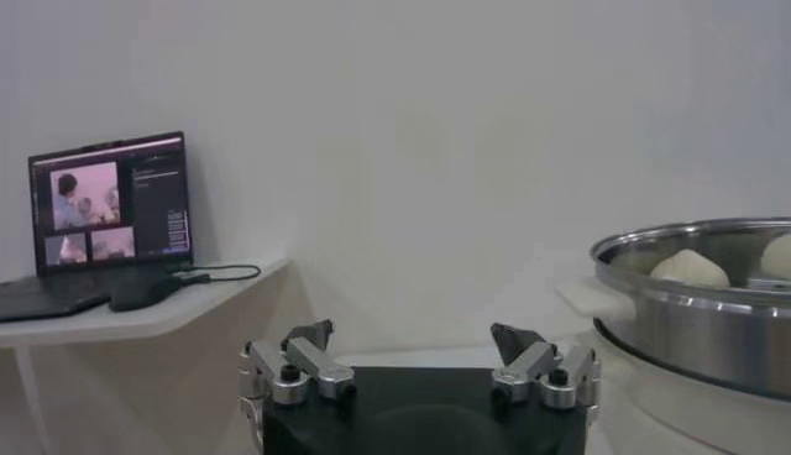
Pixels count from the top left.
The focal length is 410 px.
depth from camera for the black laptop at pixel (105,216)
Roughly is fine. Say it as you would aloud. Thirty-one inches.
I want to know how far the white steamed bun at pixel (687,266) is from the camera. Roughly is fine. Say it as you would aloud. Seventeen inches.
